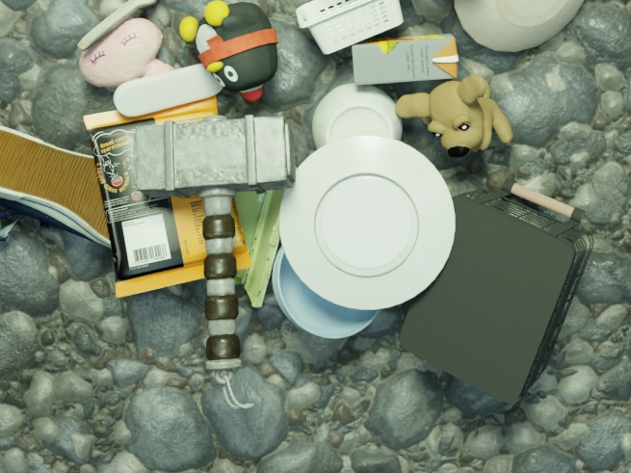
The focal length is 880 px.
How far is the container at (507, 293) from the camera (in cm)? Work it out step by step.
Endpoints: (538, 193), (459, 379)
True size ≈ 25.0 cm
Size in the image = sqrt((538 - 459)^2 + (379 - 193)^2) = 202 px
Depth = focal length * true size / size in the image = 880 * 25.0 / 202 = 108.9 cm
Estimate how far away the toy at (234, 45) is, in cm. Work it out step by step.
Endpoints: (187, 17), (253, 102)
True size ≈ 12.8 cm
Size in the image = sqrt((253 - 187)^2 + (102 - 17)^2) = 108 px
Depth = focal length * true size / size in the image = 880 * 12.8 / 108 = 104.3 cm
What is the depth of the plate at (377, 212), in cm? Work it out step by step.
Endpoints: (279, 222), (455, 222)
True size ≈ 20.8 cm
Size in the image = 455 - 279 = 176 px
Depth = focal length * true size / size in the image = 880 * 20.8 / 176 = 104.0 cm
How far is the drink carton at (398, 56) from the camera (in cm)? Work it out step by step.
Endpoints: (352, 63), (458, 56)
True size ≈ 12.8 cm
Size in the image = sqrt((458 - 352)^2 + (63 - 56)^2) = 106 px
Depth = focal length * true size / size in the image = 880 * 12.8 / 106 = 106.3 cm
